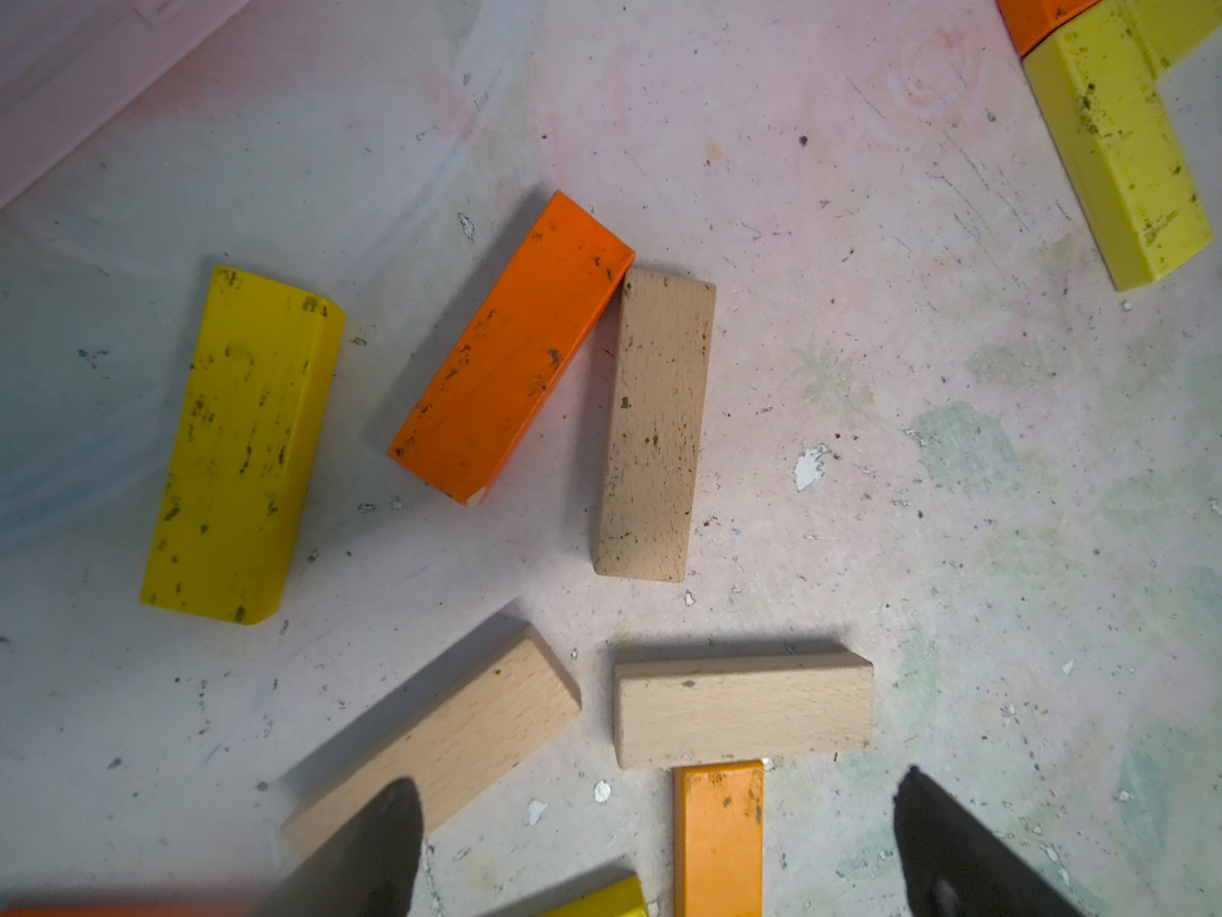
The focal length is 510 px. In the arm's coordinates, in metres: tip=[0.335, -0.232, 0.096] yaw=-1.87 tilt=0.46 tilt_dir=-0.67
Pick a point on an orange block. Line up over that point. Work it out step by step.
Orange block: at (472, 416)
Going straight down, the gripper lands at: (614, 639)
Error right in the image ≈ -0.043 m
Error up in the image ≈ 0.069 m
Image right, in the arm's axes = (cos(yaw), sin(yaw)) = (cos(-1.87), sin(-1.87)) = (-0.295, -0.956)
Image up, in the arm's axes = (-sin(yaw), cos(yaw)) = (0.956, -0.295)
Move = error right * image right + error up * image up = -0.043 * (-0.295, -0.956) + 0.069 * (0.956, -0.295) = (0.079, 0.021) m
Target = tip + move = (0.335, -0.232) + (0.079, 0.021) = (0.414, -0.211) m
Length of the move = sqrt(0.079^2 + 0.021^2) = 0.082 m
Lined up before moving (within 0.02 m)? 0.082 >= 0.02, so no
